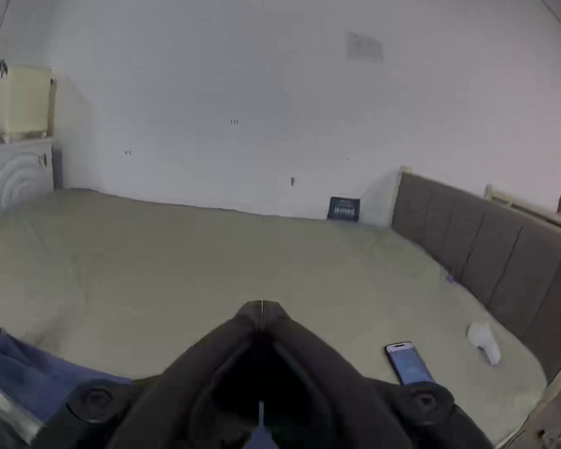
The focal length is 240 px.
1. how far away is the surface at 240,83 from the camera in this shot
108.7 centimeters
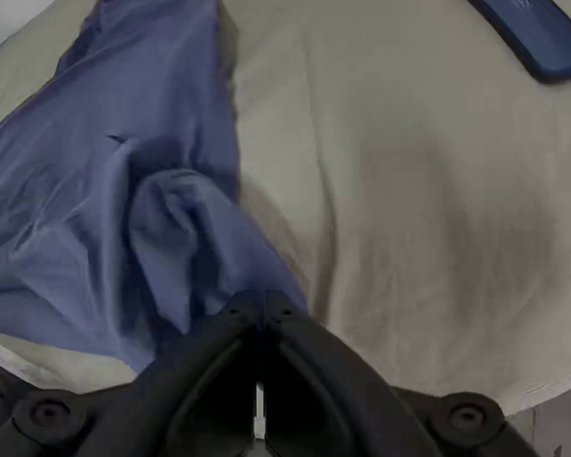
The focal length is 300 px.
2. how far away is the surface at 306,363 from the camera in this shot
7.4 centimeters
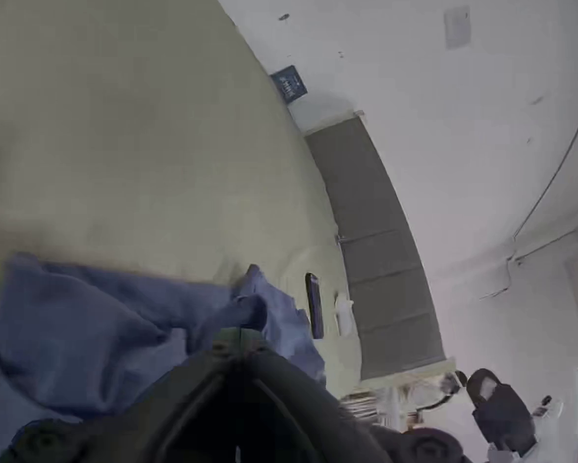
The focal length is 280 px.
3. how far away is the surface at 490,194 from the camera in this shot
240.7 centimeters
